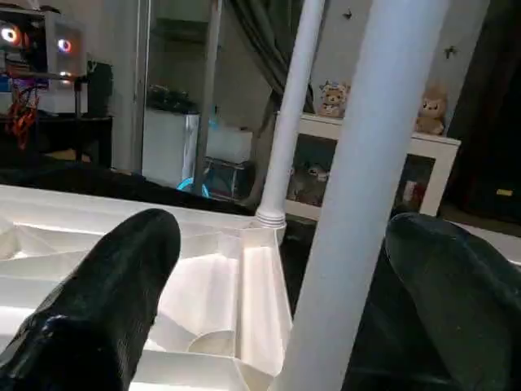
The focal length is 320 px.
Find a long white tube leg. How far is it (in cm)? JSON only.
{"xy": [402, 30], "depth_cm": 11.2}
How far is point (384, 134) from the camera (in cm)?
12.3
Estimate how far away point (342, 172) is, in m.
0.134
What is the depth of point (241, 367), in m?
0.214
